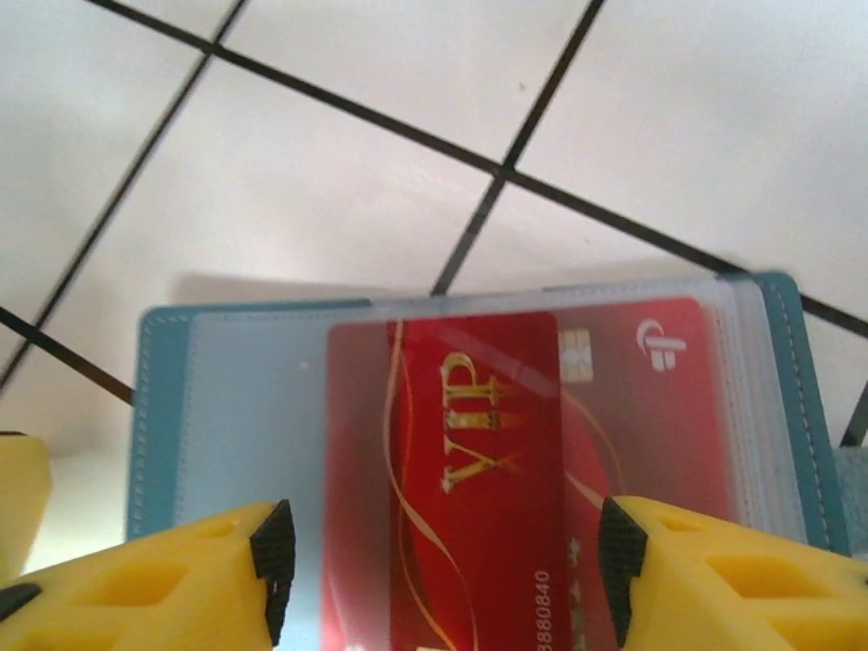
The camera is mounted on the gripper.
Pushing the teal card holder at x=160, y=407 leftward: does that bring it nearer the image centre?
no

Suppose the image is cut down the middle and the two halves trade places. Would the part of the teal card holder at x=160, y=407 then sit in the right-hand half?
yes

